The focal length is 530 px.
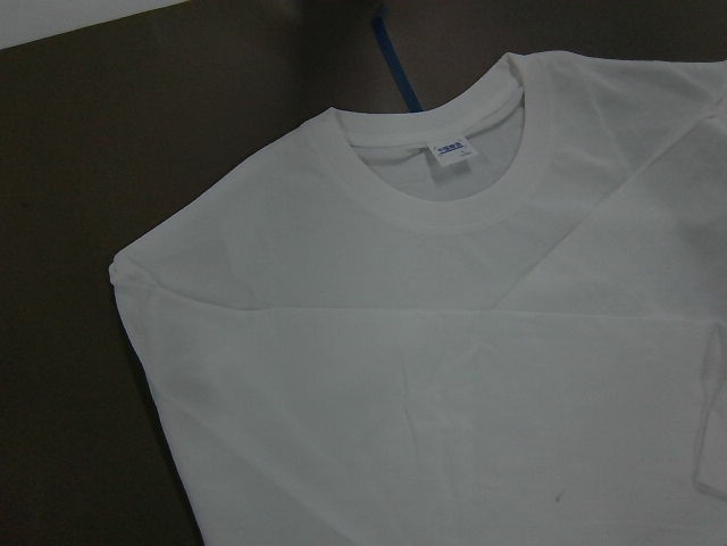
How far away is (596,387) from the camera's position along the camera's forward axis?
1.184 ft

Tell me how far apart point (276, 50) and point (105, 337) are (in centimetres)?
23.8

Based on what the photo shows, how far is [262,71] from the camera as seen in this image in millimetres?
392

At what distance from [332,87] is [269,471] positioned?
273 millimetres

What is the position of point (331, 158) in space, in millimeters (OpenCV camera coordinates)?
(-24, -84, 379)

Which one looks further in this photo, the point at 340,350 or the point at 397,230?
the point at 397,230

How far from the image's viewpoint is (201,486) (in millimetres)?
313

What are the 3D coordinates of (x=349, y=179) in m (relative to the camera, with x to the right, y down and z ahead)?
(-0.011, -0.069, 0.378)

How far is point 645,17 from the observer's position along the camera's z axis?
1.490ft

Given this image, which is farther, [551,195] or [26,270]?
[551,195]

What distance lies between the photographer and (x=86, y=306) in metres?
0.332

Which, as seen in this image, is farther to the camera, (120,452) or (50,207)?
(50,207)

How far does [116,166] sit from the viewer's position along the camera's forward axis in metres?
0.358

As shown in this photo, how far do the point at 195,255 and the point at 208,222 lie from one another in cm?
2.4

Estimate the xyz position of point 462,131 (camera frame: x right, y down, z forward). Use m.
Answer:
(0.075, -0.110, 0.400)

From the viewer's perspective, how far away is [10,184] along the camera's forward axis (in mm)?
346

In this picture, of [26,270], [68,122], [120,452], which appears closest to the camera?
[120,452]

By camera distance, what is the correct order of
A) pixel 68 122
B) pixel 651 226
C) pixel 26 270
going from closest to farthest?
pixel 26 270
pixel 68 122
pixel 651 226

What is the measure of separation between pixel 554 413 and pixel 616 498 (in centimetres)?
6.5

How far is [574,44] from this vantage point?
0.436m

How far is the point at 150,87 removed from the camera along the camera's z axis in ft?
1.235

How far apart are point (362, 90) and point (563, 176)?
166 mm

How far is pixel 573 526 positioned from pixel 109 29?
0.467m
